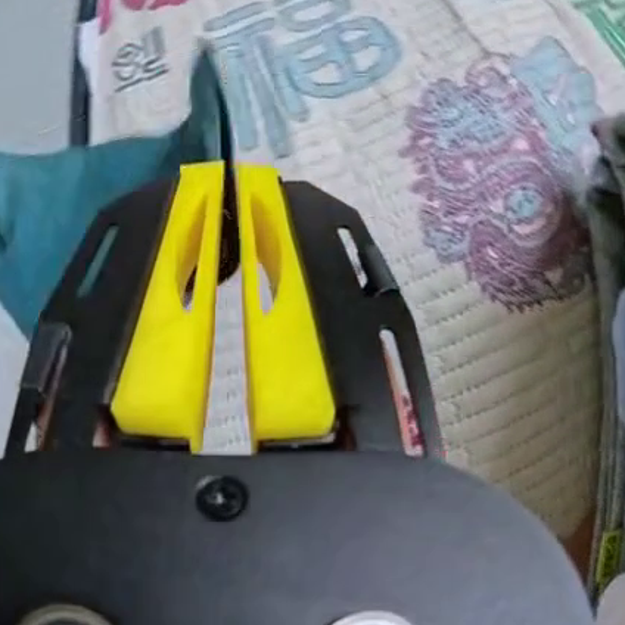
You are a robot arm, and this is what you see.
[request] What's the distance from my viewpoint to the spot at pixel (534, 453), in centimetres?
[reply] About 39.9 centimetres from the camera.
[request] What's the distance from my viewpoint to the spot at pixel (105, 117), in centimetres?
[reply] Its depth is about 52.7 centimetres.
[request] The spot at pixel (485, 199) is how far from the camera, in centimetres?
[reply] I'd say 43.7 centimetres.
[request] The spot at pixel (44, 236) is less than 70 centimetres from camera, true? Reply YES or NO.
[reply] YES.
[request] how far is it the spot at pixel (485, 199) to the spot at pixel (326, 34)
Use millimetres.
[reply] Approximately 319 millimetres.
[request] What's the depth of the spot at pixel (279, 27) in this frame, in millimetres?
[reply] 513 millimetres or so.
